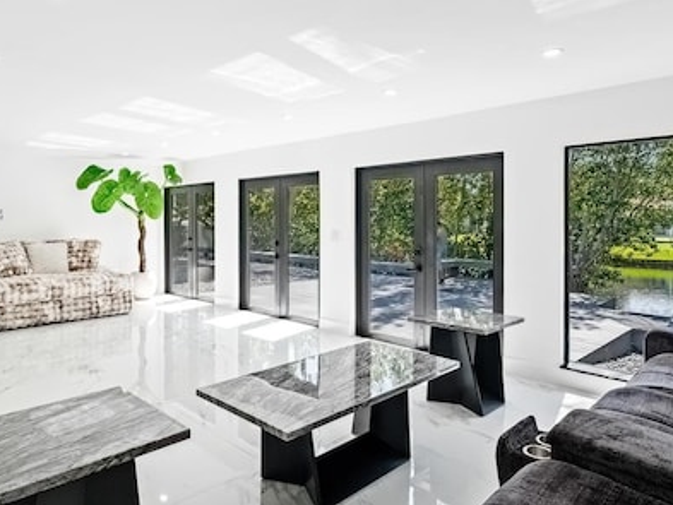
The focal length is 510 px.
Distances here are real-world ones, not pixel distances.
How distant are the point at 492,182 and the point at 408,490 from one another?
9.62 feet

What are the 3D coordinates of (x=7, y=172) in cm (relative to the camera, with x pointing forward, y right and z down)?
(755, -491, -122)

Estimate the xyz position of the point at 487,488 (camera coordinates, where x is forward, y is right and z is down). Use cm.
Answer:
(269, 76, 119)

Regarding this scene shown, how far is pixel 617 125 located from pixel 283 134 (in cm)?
338

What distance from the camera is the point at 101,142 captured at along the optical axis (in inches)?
258

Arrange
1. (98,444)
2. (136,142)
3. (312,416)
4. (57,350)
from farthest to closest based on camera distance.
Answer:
(136,142)
(57,350)
(312,416)
(98,444)

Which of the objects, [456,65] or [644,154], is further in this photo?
[644,154]

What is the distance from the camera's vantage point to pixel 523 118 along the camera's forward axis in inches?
170

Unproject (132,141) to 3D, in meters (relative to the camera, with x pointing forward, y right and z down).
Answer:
(6.37, -2.58, -1.42)

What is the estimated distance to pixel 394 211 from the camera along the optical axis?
18.1ft

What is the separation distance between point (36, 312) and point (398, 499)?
5.60 m

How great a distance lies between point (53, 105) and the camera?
14.4 feet

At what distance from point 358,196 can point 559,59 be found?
296 centimetres

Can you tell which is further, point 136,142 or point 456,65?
point 136,142

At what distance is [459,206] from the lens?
16.3 feet

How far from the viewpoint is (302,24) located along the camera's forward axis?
101 inches

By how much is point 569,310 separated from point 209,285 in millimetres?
5517

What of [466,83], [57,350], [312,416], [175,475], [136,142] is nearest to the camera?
[312,416]

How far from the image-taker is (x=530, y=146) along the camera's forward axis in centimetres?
431

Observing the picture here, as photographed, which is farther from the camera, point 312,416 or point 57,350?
point 57,350

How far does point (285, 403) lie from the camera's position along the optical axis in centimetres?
229

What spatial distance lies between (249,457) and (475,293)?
9.03 ft

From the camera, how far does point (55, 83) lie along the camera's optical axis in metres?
3.68
